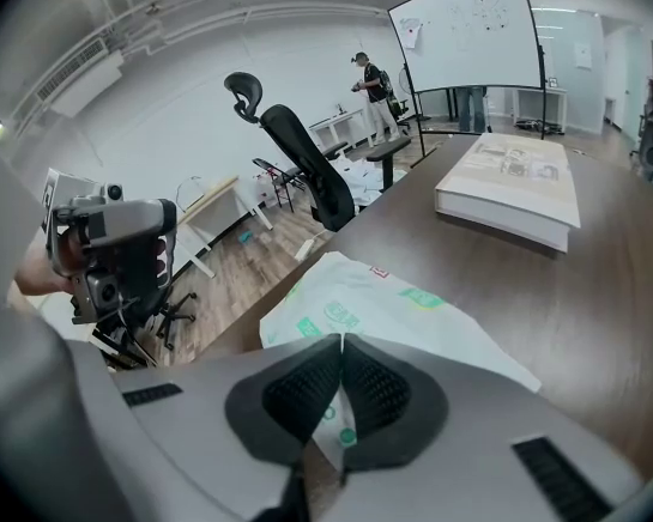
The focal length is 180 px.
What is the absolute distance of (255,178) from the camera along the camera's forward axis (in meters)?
2.615

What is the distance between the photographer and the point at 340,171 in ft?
3.407

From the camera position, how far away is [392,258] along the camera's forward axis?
0.660 ft

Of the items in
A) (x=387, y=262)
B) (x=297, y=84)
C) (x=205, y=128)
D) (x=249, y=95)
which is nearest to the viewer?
(x=387, y=262)

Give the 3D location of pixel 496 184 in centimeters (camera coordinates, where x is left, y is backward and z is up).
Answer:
(-20.1, -14.9, 8.8)

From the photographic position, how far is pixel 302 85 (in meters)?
2.260

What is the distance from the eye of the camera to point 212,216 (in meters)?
2.531

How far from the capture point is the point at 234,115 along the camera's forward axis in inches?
79.90

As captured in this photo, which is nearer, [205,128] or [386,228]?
[386,228]

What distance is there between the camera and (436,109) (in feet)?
9.833

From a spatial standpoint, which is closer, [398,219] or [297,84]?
[398,219]

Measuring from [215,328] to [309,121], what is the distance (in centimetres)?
329.4

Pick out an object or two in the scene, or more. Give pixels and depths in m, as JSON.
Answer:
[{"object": "pack", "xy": [374, 292], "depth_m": 0.136}]

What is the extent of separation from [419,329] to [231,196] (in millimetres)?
3102

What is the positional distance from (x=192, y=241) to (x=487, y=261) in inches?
126.96

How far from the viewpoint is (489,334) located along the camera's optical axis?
0.106 m

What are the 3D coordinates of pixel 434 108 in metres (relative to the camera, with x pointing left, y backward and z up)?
(-2.549, -3.025, 3.681)

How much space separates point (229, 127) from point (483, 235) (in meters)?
3.133
